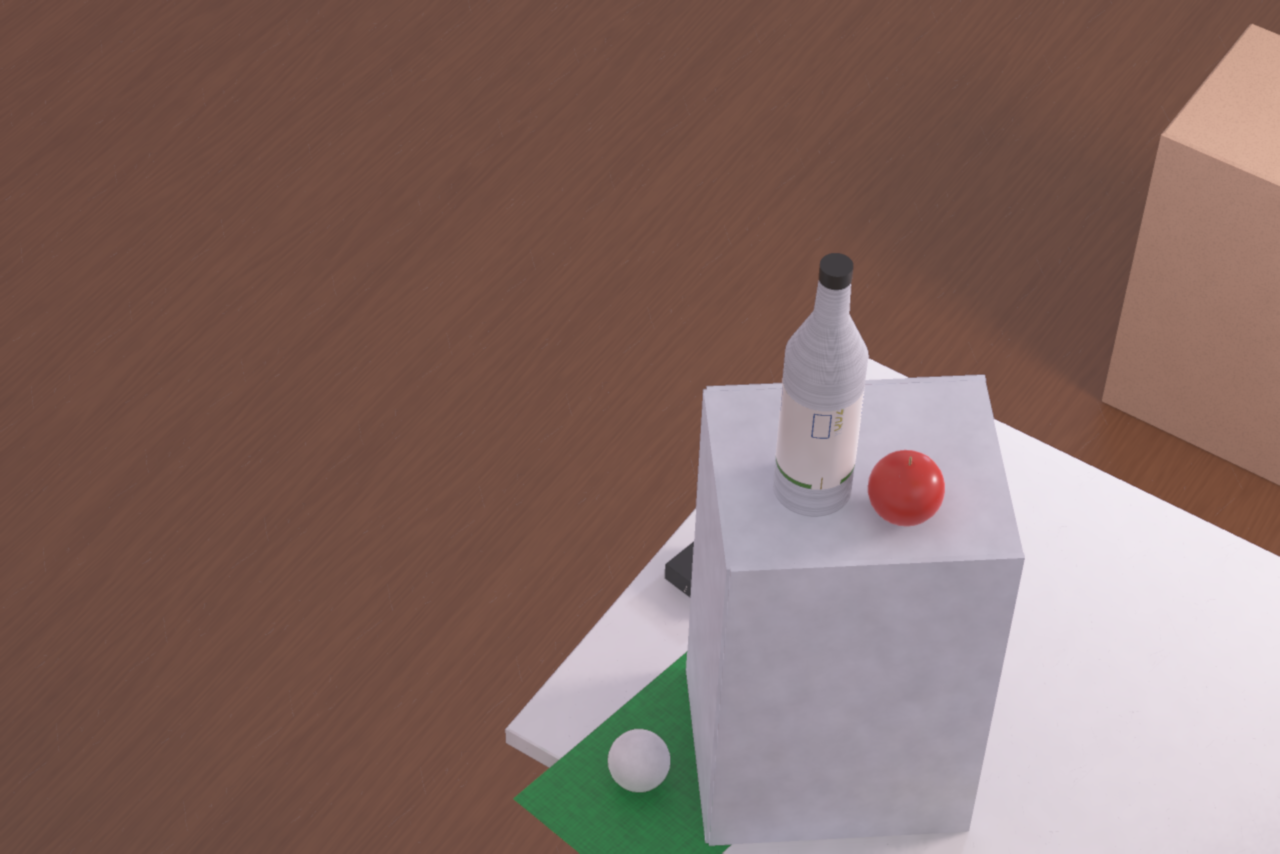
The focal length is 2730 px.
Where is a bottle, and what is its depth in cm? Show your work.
Pixel: (821, 400)
Edges: (783, 380), (864, 388)
Size in the image = √((864 − 783)² + (388 − 380)²) = 81 px
Actual size ≈ 7.4 cm
Depth = focal length × actual size ÷ size in the image = 2730 × 7.4 ÷ 81 = 249.4 cm
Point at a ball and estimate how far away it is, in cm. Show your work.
Pixel: (639, 760)
Edges: (639, 729), (639, 791)
Size in the image = 791 − 729 = 62 px
Actual size ≈ 6.6 cm
Depth = focal length × actual size ÷ size in the image = 2730 × 6.6 ÷ 62 = 290.6 cm
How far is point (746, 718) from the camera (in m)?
2.74
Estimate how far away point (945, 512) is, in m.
2.62
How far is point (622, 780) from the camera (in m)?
2.92
